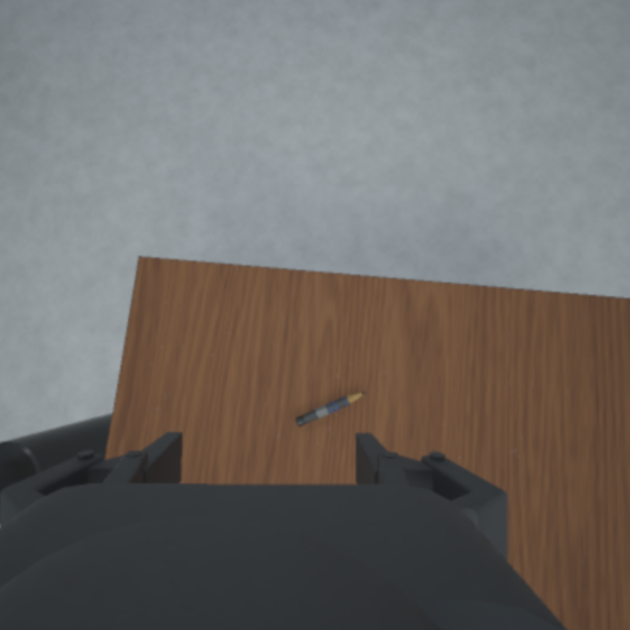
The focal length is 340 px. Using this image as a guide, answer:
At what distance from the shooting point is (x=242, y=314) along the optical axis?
408mm

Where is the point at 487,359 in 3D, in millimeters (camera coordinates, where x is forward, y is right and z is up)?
(402, 197, -52)

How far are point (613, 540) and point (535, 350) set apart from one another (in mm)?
210

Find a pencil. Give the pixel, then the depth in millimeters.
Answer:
(328, 409), 384 millimeters

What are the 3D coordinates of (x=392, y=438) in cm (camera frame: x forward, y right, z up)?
(39.0, 8.6, -14.2)

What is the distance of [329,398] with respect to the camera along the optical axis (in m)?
0.396

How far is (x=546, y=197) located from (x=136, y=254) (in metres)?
1.385

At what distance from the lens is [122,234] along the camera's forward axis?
1144mm

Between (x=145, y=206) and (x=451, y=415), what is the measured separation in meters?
1.177

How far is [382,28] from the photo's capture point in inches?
49.07

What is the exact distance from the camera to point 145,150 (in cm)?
118.5

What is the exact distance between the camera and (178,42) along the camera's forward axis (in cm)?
124.2

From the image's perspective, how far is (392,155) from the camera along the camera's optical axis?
1181mm

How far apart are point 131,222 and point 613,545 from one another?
53.28 inches

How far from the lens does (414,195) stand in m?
1.162
